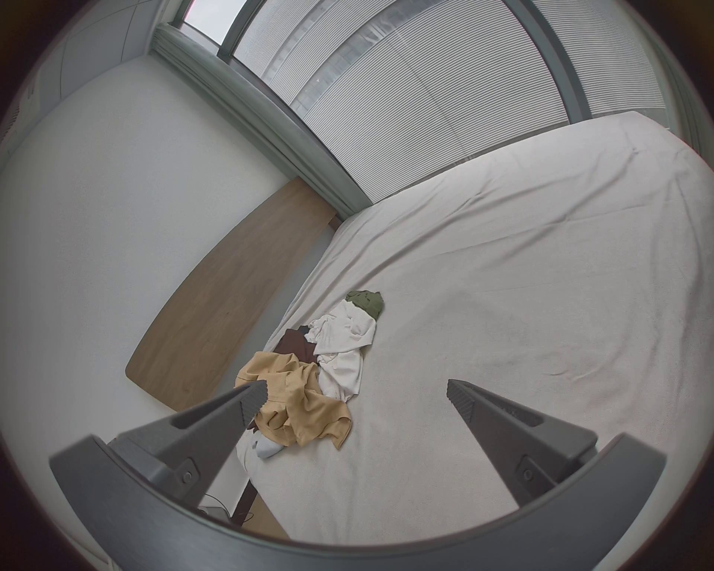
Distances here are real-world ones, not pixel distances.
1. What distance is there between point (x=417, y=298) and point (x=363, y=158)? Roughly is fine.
About 43 inches
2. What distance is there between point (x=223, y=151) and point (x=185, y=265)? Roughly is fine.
About 31 inches
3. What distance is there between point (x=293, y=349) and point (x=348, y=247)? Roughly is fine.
About 23 inches
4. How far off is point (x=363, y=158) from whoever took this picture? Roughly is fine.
About 44 inches
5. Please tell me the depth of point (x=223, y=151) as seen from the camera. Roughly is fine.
About 36 inches
